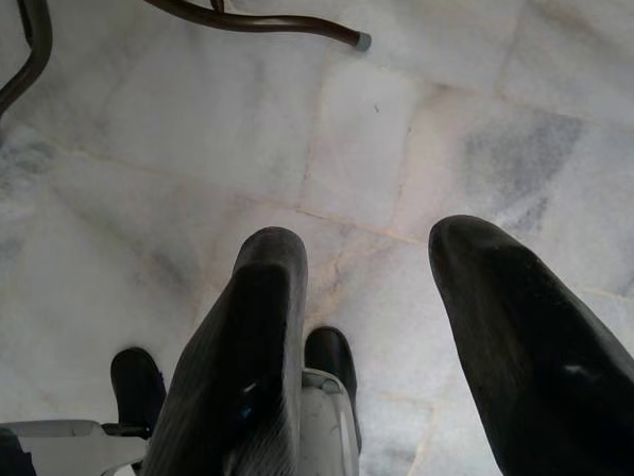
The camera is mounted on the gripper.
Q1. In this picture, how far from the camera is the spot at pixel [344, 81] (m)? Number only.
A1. 0.682

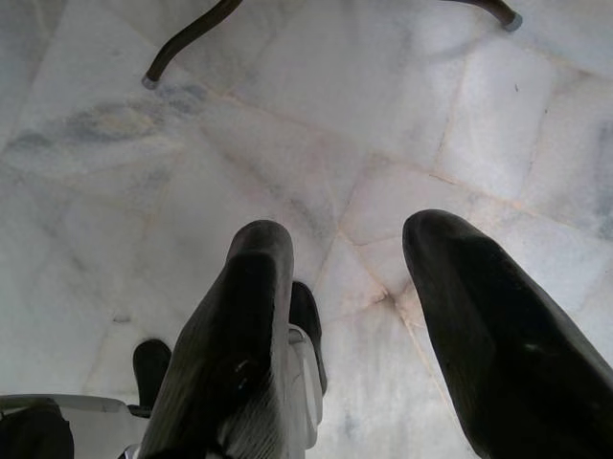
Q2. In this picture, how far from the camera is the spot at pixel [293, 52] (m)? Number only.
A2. 0.686

